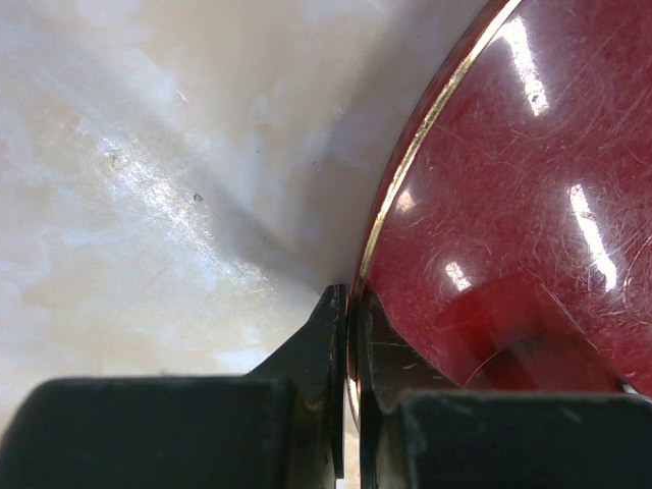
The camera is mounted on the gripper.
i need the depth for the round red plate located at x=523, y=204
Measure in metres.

0.138 metres

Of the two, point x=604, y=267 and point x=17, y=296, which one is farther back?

point x=604, y=267

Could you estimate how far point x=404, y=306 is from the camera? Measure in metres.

0.153 metres

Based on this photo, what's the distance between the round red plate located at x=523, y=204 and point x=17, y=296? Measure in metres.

0.156 metres

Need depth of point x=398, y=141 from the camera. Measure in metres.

0.123 metres

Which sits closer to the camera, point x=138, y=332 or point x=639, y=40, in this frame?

point x=639, y=40

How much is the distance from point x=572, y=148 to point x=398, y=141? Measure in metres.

0.054 metres

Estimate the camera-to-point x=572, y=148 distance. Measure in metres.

0.129 metres

